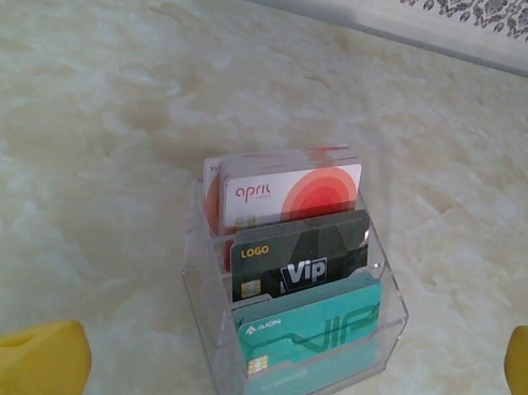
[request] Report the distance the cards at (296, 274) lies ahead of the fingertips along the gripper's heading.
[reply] 4.7 in
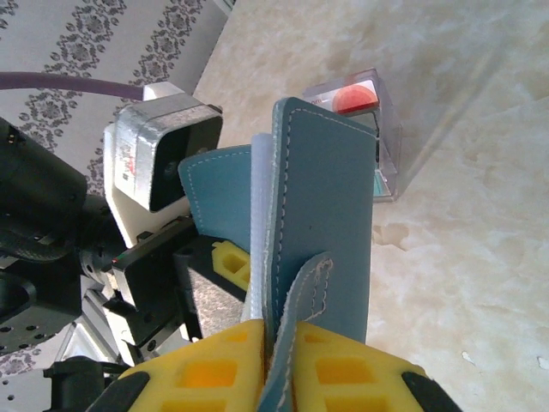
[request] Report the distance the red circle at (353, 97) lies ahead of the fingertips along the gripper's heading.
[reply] 12.0 in
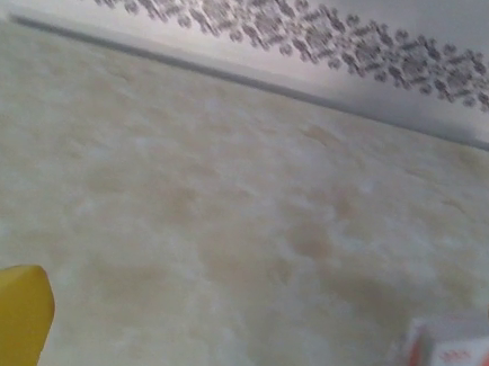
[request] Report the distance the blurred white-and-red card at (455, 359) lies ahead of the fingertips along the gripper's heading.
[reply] 3.6 in
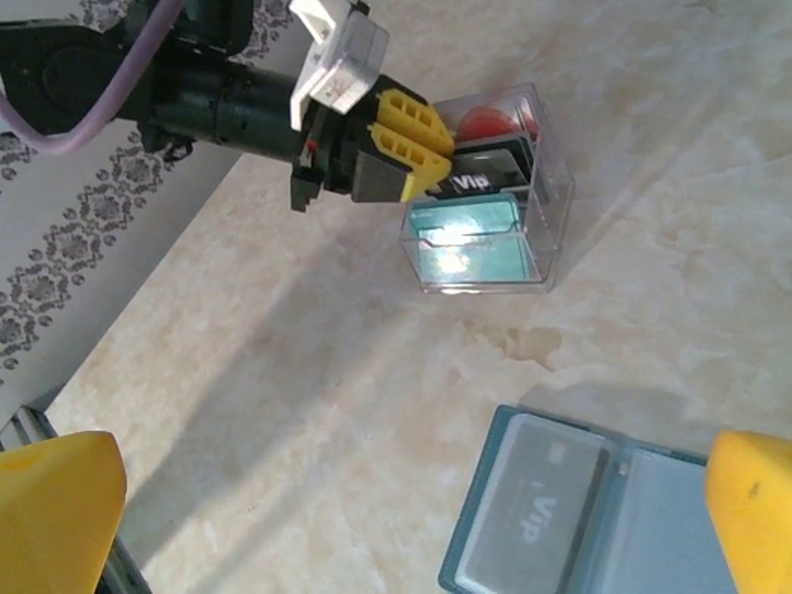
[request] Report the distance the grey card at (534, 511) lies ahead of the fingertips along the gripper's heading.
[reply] 5.8 in
